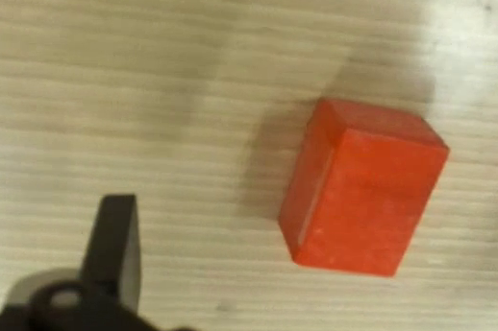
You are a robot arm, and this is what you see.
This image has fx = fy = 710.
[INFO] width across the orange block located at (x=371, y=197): 4 centimetres
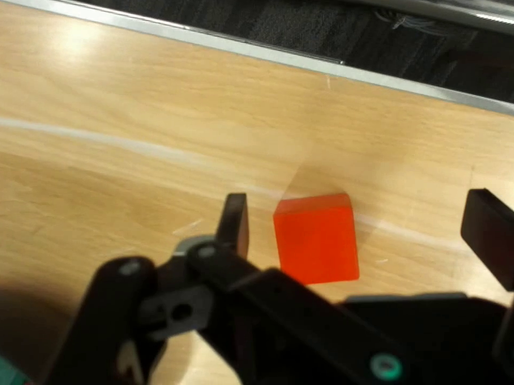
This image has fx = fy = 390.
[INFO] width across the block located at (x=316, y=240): 4 centimetres
